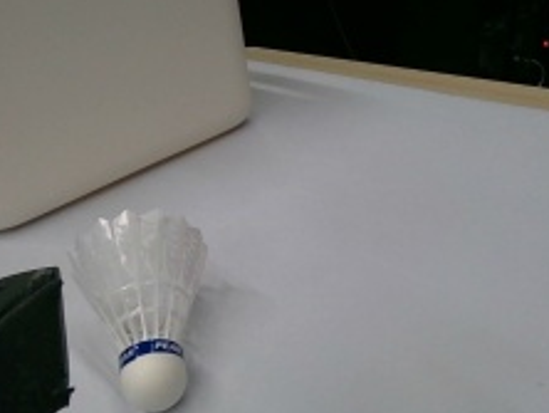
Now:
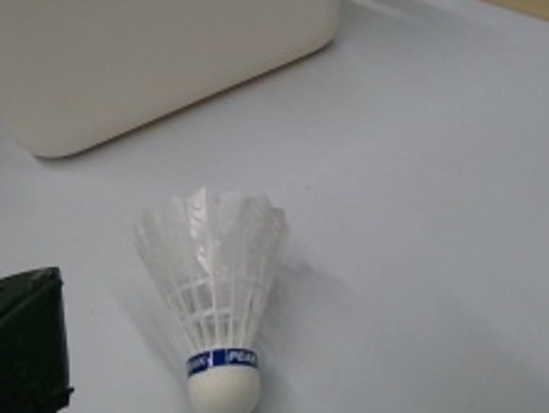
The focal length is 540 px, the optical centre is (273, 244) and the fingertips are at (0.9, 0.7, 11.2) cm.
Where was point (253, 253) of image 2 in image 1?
[173, 261]
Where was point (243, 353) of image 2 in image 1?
[168, 343]
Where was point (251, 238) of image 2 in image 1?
[170, 249]
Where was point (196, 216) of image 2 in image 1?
[120, 233]
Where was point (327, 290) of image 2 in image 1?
[249, 303]
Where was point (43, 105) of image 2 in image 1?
out of view
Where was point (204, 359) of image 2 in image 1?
[132, 351]
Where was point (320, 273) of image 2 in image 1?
[242, 290]
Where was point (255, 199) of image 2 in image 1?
[173, 218]
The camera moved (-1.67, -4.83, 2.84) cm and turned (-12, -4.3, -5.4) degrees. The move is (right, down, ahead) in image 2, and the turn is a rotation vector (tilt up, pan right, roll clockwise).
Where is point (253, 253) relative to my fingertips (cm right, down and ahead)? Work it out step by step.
Same point in image 1: (173, 261)
Lens distortion: small
With the camera's turn undone = (173, 261) rotated by (12, 4.3, 5.4) degrees = (217, 140)
Shift in y = 140 - 253 = -113 px
Pixels from centre = 140 - 244 = -104 px
Depth = (focal length * move down - pixels from centre * move ahead) / shift = (540 * (-4.83) - (-104) * 2.84) / (-113) = (-2608.2 - (-295.36)) / (-113) = -2312.84 / (-113) = 20.5 cm
Right of the camera = (x - centre x) * depth / focal length = (253 - 273) * 20.5 / 540 = -0.8 cm
Down from the camera = (y - centre y) * depth / focal length = (253 - 244) * 20.5 / 540 = 0.3 cm
Offset = (right, down, depth) - fingertips = (-0.8, 0.3, 20.5) - (0.9, 0.7, 11.2) = (-1.7, -0.4, 9.3) cm
Between the fingers? no
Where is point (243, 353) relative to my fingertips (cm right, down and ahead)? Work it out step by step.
Same point in image 1: (168, 343)
Lens distortion: small
With the camera's turn undone = (168, 343) rotated by (12, 4.3, 5.4) degrees = (207, 220)
Shift in y = 220 - 353 = -133 px
Pixels from centre = 220 - 244 = -24 px
Depth = (focal length * move down - pixels from centre * move ahead) / shift = (540 * (-4.83) - (-24) * 2.84) / (-133) = (-2608.2 - (-68.16)) / (-133) = -2540.04 / (-133) = 19.1 cm
Right of the camera = (x - centre x) * depth / focal length = (243 - 273) * 19.1 / 540 = -1.1 cm
Down from the camera = (y - centre y) * depth / focal length = (353 - 244) * 19.1 / 540 = 3.9 cm
Offset = (right, down, depth) - fingertips = (-1.1, 3.9, 19.1) - (0.9, 0.7, 11.2) = (-2.0, 3.2, 7.9) cm
Between the fingers? no
